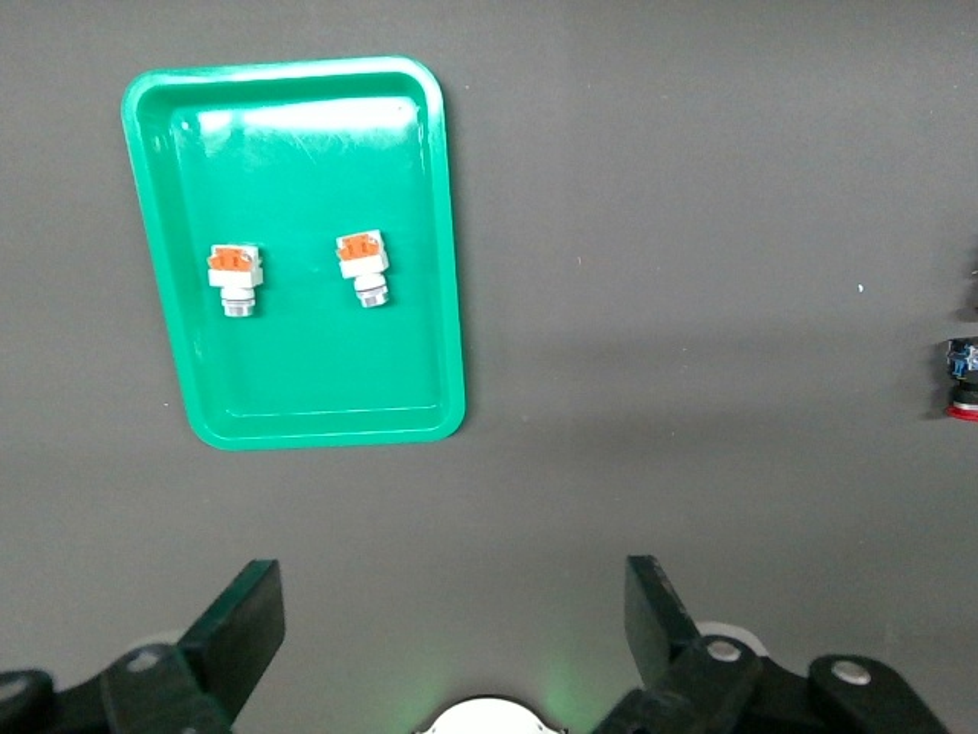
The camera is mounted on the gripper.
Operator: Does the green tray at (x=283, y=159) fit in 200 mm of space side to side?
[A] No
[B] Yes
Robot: [A] No
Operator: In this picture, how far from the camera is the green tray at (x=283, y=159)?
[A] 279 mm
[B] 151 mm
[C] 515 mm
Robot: [C] 515 mm
